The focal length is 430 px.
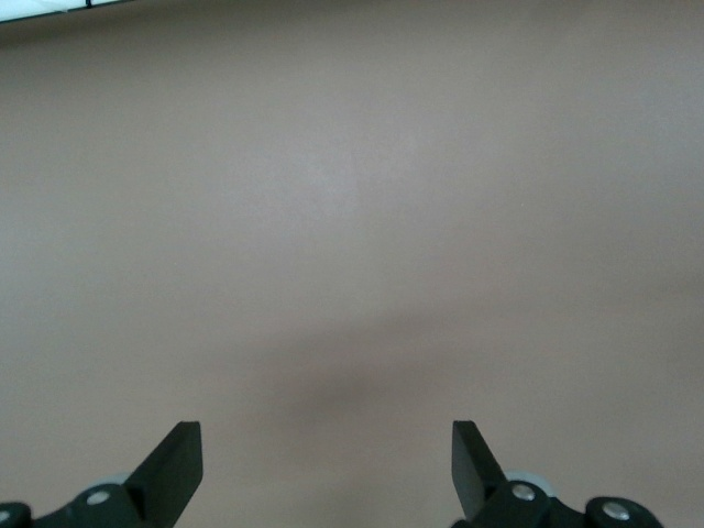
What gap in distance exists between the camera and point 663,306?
2.000 feet

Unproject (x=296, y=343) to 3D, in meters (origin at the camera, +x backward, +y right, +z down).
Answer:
(-0.607, -0.084, 0.107)

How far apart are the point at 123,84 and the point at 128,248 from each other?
0.735 feet

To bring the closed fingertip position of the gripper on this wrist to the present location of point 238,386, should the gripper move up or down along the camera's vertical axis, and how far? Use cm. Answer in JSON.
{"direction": "down", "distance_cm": 10.7}

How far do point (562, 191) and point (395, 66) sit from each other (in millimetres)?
291

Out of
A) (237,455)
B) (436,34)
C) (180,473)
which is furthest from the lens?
(237,455)

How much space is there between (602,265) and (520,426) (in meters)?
0.259

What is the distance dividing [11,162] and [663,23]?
916 millimetres

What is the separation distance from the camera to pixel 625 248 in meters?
0.603

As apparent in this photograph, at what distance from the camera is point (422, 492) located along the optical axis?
0.625 meters

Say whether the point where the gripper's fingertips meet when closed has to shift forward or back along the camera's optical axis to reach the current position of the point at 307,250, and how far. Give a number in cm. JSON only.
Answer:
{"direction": "forward", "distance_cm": 43.3}

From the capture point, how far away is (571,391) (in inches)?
24.24

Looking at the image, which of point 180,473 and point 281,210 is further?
point 281,210

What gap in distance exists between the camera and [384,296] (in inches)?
23.77

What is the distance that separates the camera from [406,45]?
0.579 meters

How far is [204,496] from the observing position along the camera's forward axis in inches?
24.38

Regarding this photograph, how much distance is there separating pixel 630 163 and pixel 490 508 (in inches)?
25.26

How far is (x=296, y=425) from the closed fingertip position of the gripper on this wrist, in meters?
0.486

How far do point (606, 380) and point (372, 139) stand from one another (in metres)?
0.484

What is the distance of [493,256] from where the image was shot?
0.601 metres

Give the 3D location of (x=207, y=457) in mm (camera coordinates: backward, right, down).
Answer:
(-615, -215, 273)

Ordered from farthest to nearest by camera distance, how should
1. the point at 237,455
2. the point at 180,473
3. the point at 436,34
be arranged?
the point at 237,455, the point at 436,34, the point at 180,473

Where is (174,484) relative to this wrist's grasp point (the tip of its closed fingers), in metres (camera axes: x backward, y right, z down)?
(0.035, -0.045, 0.004)

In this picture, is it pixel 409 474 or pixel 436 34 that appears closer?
pixel 436 34

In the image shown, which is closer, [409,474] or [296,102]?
[296,102]

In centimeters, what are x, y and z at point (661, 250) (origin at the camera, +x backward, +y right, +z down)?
(-60.3, 43.7, -2.6)

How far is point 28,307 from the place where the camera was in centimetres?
59.8
